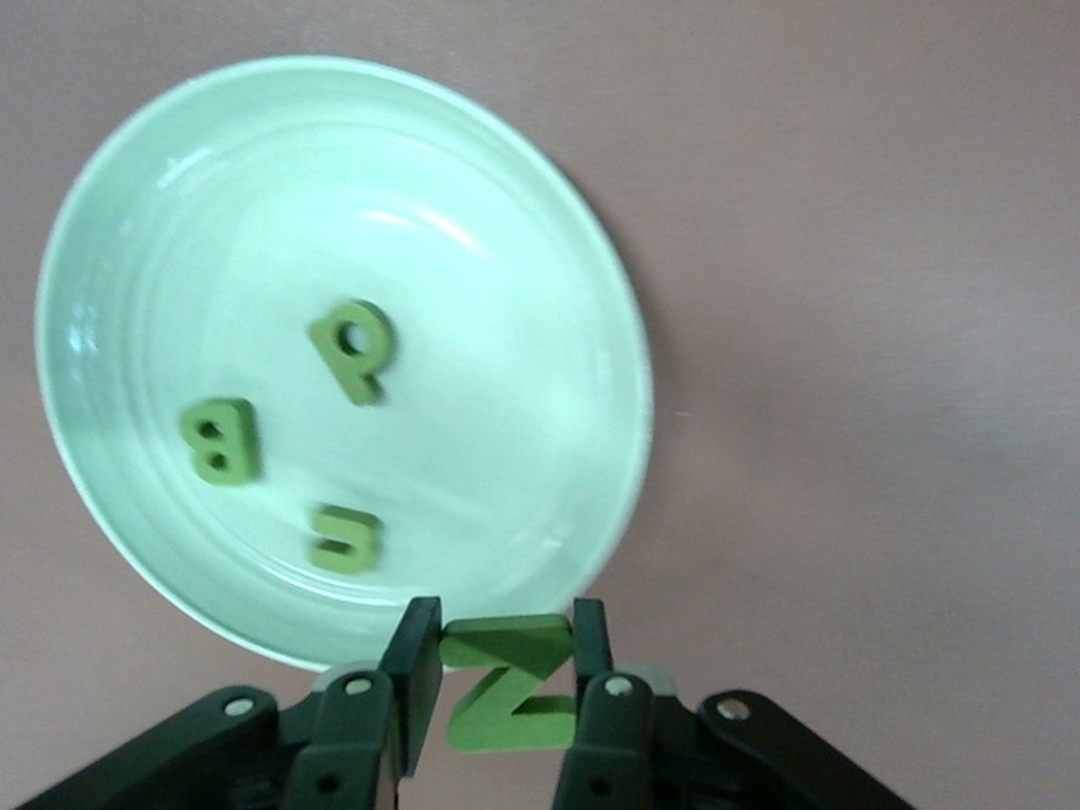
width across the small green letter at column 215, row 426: 0.9 in
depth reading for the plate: 8.3 in
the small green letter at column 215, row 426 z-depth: 9.4 in
